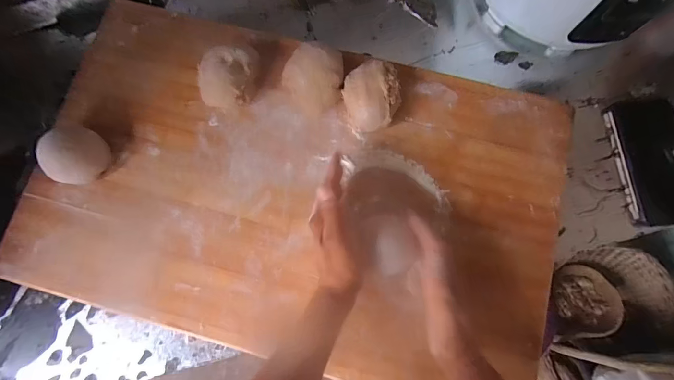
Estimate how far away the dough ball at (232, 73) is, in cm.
42.2
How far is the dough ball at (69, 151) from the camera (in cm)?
40.0
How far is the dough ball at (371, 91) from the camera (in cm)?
41.1
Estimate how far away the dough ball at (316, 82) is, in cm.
41.9
